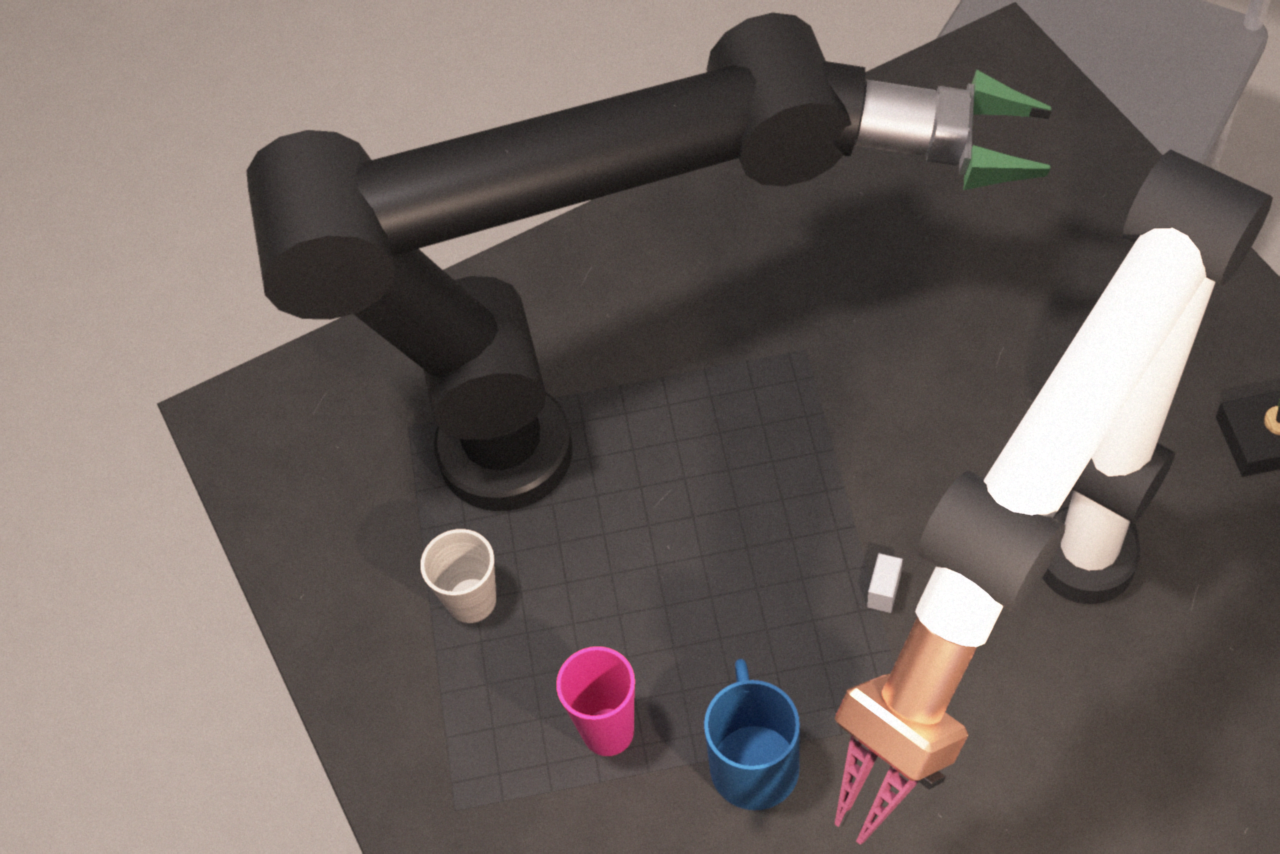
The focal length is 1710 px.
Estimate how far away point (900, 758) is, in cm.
120.7
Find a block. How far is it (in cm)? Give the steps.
Location: (884, 583)
Edges: (878, 609), (891, 556)
Size in pixels = √((891 - 878)² + (609 - 556)²) = 55 px
Real size ≈ 5.1 cm
Depth = focal length × real size / size in pixels = 1710 × 5.1 / 55 = 158.6 cm
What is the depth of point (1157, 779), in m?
1.486
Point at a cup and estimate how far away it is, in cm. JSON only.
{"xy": [598, 694], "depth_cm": 153.3}
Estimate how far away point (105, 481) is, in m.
2.825
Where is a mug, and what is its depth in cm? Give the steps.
Location: (753, 739)
Edges: (752, 680), (752, 809)
Size in pixels = 809 - 680 = 129 px
Real size ≈ 11.6 cm
Depth = focal length × real size / size in pixels = 1710 × 11.6 / 129 = 153.8 cm
